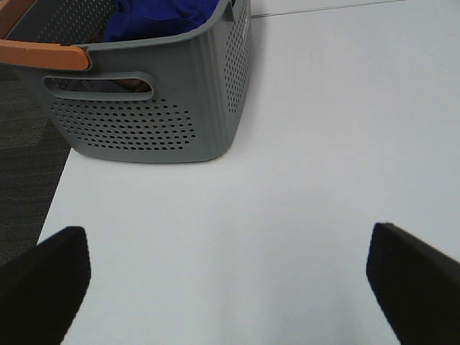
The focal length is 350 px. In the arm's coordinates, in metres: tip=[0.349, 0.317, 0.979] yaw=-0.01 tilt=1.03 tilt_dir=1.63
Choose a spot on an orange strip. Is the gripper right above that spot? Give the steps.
Orange strip: at (43, 54)
Spot straight below the gripper: below the image
Error right in the image ≈ -0.181 m
Error up in the image ≈ 0.233 m
Image right, in the arm's axes = (cos(yaw), sin(yaw)) = (cos(-0.01), sin(-0.01)) = (1.000, -0.010)
Image up, in the arm's axes = (-sin(yaw), cos(yaw)) = (0.010, 1.000)
Move = error right × image right + error up × image up = -0.181 × (1.000, -0.010) + 0.233 × (0.010, 1.000) = (-0.179, 0.235) m
New position = tip + move = (0.349, 0.317) + (-0.179, 0.235) = (0.170, 0.552) m
Distance to move = √((-0.179)² + 0.235²) = 0.295 m
Lined up (within 0.02 m)? 0.295 ≥ 0.02, so no
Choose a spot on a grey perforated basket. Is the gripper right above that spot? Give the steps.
Grey perforated basket: at (159, 108)
Spot straight below the gripper: below the image
Error right in the image ≈ -0.090 m
Error up in the image ≈ 0.230 m
Image right, in the arm's axes = (cos(yaw), sin(yaw)) = (cos(-0.01), sin(-0.01)) = (1.000, -0.010)
Image up, in the arm's axes = (-sin(yaw), cos(yaw)) = (0.010, 1.000)
Move = error right × image right + error up × image up = -0.090 × (1.000, -0.010) + 0.230 × (0.010, 1.000) = (-0.088, 0.231) m
New position = tip + move = (0.349, 0.317) + (-0.088, 0.231) = (0.261, 0.548) m
Distance to move = √((-0.088)² + 0.231²) = 0.247 m
Lined up (within 0.02 m)? 0.247 ≥ 0.02, so no
